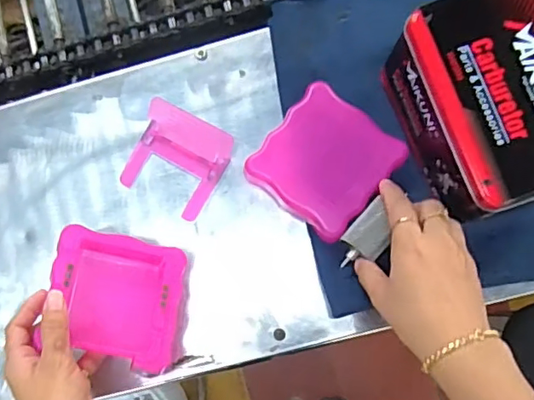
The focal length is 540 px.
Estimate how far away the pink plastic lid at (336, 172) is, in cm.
47.6
